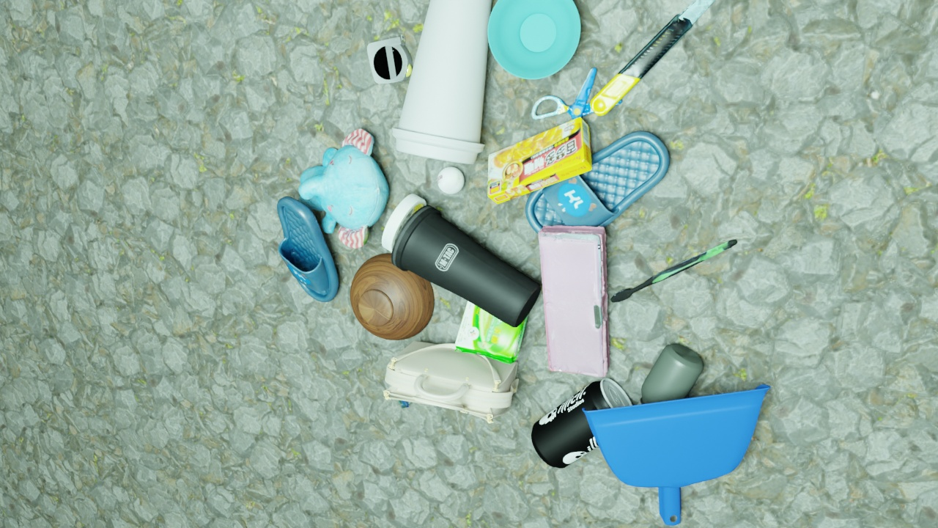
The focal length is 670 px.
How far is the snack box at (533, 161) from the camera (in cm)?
92.4
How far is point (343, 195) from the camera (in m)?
0.989
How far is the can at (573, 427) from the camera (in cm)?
100.6
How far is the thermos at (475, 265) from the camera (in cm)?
98.5
